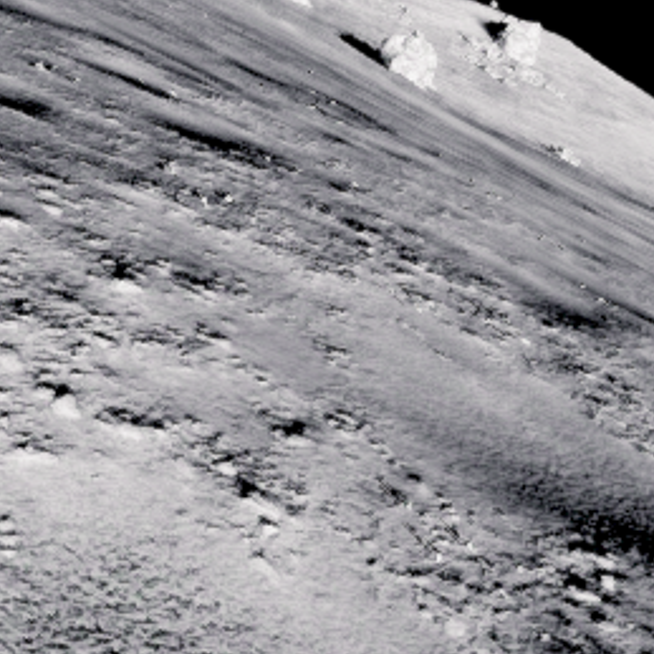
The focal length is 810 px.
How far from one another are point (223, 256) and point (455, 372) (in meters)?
0.84

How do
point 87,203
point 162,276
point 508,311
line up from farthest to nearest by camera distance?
point 508,311
point 87,203
point 162,276

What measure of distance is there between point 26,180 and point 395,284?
155cm

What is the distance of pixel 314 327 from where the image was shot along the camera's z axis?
240 cm

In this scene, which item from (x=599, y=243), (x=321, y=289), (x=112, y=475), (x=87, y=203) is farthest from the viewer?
(x=599, y=243)

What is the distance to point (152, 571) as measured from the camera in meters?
1.20

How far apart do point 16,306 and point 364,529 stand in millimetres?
859

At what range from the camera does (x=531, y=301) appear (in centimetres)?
443

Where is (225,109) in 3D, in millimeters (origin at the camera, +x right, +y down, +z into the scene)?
(-729, -1500, 5663)

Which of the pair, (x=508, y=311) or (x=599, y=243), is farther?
(x=599, y=243)

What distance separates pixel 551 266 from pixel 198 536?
5.20 metres

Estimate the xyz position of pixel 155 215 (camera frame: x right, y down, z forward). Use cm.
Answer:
(-57, -36, 262)

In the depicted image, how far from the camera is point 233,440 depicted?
63.3 inches

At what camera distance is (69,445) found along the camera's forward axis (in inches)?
53.6

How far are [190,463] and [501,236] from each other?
518cm

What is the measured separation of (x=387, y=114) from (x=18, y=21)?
8493mm

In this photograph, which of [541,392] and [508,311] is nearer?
[541,392]

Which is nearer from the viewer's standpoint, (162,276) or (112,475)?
(112,475)

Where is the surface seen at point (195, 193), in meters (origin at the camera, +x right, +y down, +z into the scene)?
(-0.52, -0.52, 3.14)

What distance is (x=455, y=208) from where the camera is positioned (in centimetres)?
653

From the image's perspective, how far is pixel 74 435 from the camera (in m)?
1.39

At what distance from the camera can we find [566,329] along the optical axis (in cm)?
421

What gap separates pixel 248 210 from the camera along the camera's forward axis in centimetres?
327
